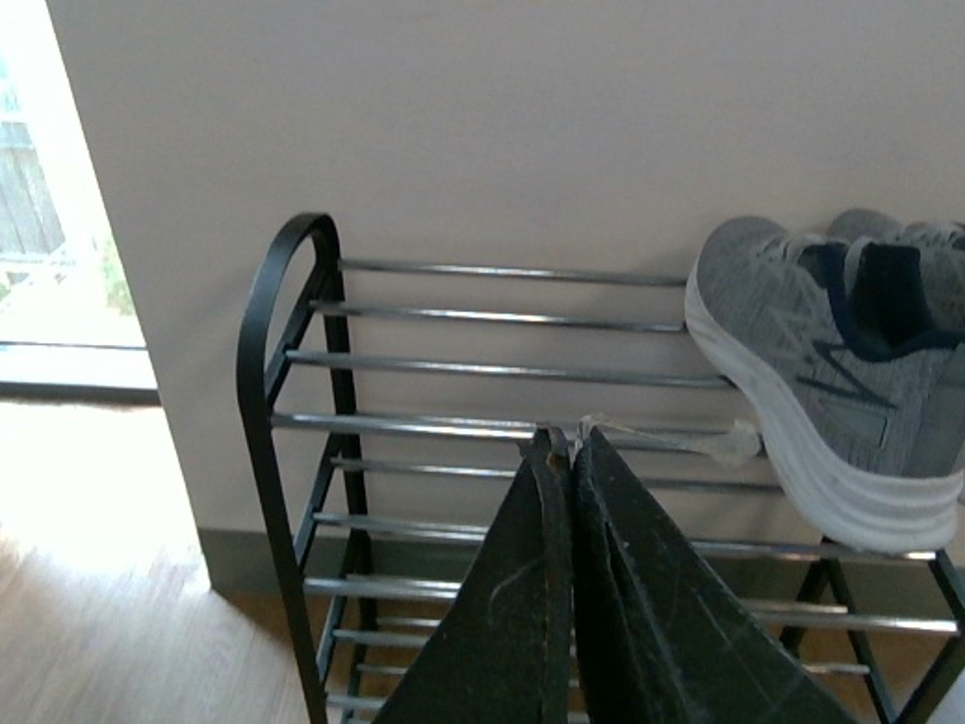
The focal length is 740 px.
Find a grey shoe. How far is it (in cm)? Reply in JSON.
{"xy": [865, 394], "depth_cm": 32.7}
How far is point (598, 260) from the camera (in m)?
0.588
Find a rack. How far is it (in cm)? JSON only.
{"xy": [359, 465], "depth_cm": 63.4}
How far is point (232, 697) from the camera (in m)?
0.765
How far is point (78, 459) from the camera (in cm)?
108.1
